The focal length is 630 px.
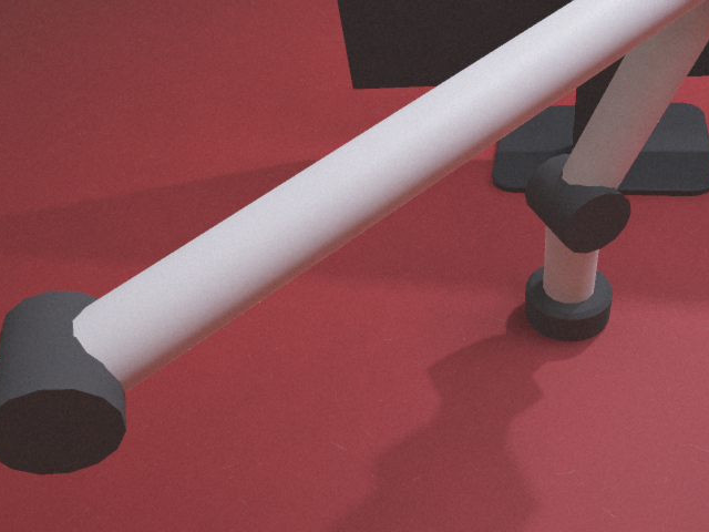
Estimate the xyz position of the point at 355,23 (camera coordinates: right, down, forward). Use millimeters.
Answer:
(0, -267, 698)

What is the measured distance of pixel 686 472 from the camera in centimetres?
44.9

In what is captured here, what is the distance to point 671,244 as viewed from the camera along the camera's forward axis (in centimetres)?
60.9

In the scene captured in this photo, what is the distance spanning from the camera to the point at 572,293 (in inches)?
20.54

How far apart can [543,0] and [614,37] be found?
0.333 meters

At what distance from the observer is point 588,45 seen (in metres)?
0.331

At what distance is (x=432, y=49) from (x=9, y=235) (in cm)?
58.7

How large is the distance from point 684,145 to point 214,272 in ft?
2.005

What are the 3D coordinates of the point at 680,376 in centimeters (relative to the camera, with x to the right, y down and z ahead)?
(25.2, 8.5, 50.5)

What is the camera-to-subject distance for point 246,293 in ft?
0.898

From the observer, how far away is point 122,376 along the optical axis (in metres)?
0.256

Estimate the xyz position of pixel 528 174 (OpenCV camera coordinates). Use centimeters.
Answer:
(19.1, -10.0, 70.7)

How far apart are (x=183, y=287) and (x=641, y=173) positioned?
56.5cm

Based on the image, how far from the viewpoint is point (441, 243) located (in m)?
0.663

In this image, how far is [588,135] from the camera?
450 mm

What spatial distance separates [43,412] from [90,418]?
0.017 metres

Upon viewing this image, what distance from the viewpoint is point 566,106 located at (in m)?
0.793
